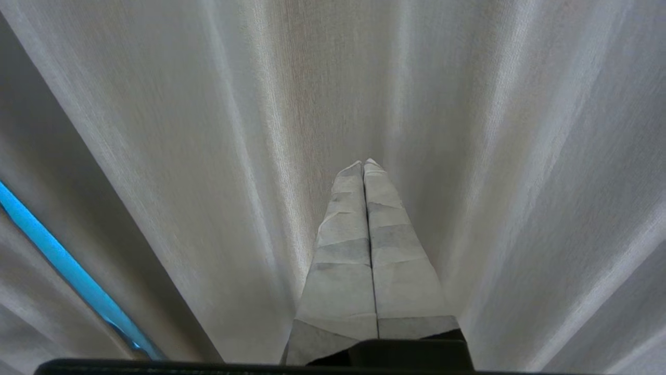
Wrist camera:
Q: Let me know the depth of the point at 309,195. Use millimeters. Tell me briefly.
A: It's about 356 millimeters away.
